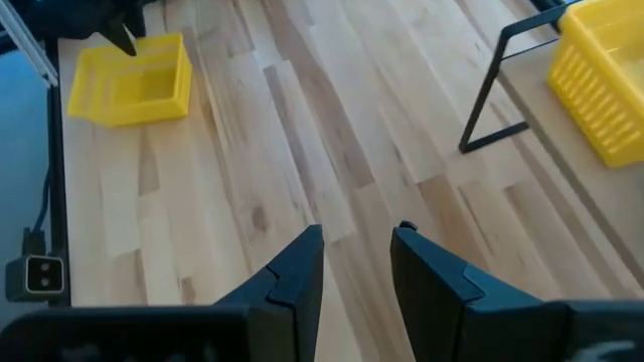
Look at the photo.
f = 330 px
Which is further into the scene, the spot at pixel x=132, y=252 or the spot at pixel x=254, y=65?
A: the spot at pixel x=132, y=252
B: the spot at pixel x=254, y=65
B
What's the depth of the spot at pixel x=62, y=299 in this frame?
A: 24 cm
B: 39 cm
B
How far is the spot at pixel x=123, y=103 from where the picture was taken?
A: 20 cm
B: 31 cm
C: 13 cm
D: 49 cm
D
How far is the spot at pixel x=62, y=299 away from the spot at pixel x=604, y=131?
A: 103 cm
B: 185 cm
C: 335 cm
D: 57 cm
D
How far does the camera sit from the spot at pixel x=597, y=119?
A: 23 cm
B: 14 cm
A
